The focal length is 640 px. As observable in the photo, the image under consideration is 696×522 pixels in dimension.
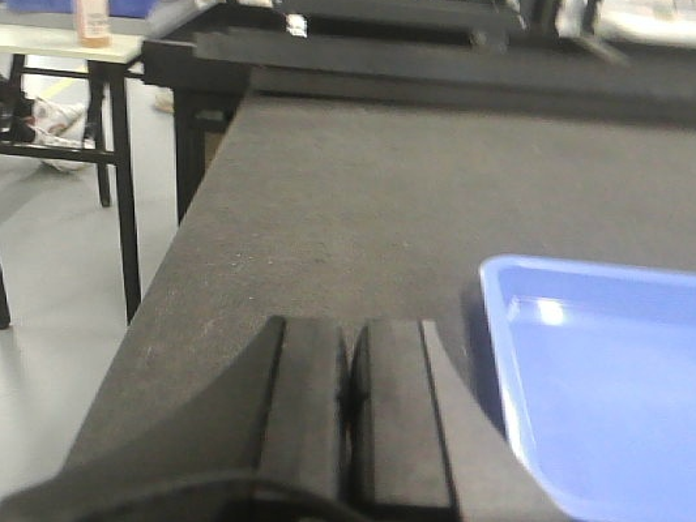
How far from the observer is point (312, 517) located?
69 millimetres

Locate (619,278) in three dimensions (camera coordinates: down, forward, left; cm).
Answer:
(1.3, 50.5, -20.9)

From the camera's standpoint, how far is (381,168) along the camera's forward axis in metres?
0.758

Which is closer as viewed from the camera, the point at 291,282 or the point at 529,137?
the point at 291,282

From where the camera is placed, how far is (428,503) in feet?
0.235

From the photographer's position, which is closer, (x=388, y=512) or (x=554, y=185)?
(x=388, y=512)

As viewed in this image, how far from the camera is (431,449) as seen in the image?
0.081 meters

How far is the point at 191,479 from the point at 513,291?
1.540 ft

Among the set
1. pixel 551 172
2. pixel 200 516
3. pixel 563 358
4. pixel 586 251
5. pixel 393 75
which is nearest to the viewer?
pixel 200 516

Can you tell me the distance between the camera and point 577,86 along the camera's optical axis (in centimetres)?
98.6

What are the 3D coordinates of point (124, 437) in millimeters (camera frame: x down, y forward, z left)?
(96, 356, 121)

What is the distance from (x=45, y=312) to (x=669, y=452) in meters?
1.699

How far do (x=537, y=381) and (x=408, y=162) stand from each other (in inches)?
16.01

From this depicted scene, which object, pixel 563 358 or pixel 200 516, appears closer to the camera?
pixel 200 516

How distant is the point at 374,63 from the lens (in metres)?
0.970

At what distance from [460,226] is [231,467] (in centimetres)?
58.3

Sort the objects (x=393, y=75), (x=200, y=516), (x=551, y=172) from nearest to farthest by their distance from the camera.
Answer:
(x=200, y=516), (x=551, y=172), (x=393, y=75)

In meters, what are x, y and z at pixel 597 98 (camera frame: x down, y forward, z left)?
(-0.251, 0.993, -0.384)

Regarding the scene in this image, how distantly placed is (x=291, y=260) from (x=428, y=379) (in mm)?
461

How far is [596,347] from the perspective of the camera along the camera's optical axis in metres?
0.470

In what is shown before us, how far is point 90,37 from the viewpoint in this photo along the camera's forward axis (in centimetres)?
124.6

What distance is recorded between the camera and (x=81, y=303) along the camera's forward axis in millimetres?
1805

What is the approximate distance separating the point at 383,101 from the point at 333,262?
50.1 centimetres
